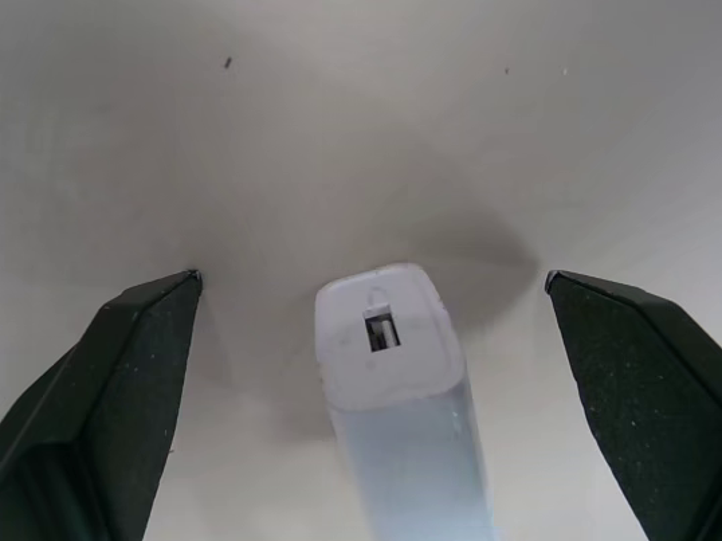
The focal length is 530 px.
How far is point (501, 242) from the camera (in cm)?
10.3
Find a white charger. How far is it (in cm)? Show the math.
Location: (392, 364)
Edge pixels: (337, 436), (471, 407)
Size in the image = √((471 − 337)² + (436 − 407)²) = 137 px
Real size ≈ 2.1 cm
Depth = focal length × real size / size in the image = 530 × 2.1 / 137 = 8.1 cm
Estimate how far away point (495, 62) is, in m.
0.088
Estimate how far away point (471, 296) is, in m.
0.108
